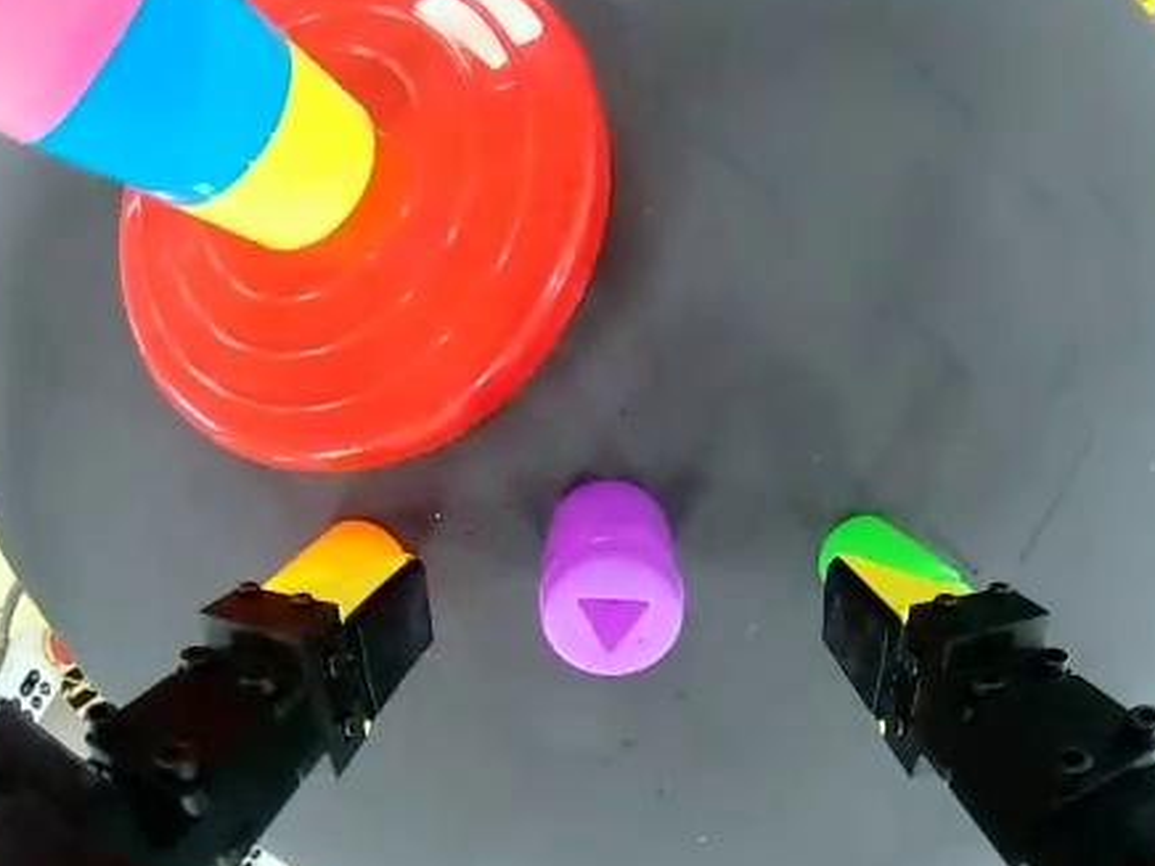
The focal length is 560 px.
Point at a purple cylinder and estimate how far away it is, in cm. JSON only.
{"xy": [613, 597], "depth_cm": 10.9}
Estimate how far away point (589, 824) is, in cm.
16.5
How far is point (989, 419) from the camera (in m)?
0.172
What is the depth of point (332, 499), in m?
0.153
